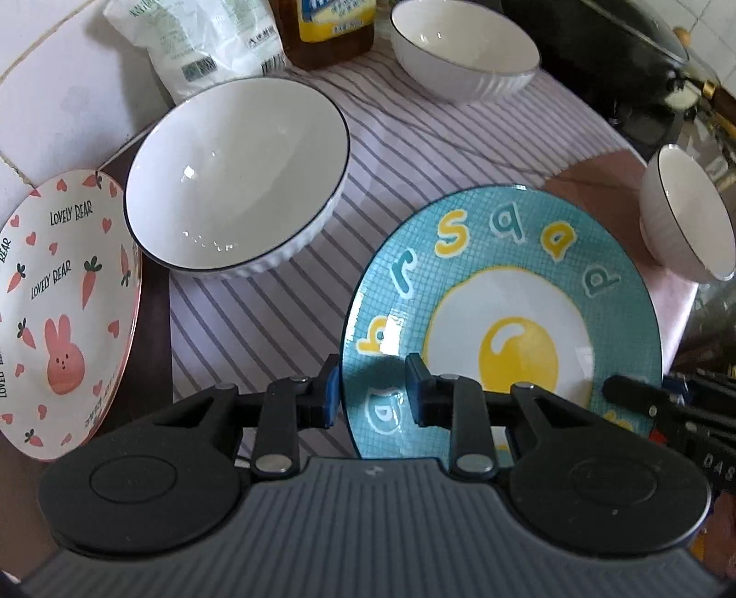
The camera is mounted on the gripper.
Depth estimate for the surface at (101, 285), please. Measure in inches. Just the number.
6.8
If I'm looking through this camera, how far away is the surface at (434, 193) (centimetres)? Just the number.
21.3
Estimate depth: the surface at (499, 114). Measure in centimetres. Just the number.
24.2
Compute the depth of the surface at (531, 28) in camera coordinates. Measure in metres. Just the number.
0.288
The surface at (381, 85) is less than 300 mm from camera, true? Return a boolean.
True
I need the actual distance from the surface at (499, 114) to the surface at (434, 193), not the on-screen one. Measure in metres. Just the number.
0.109
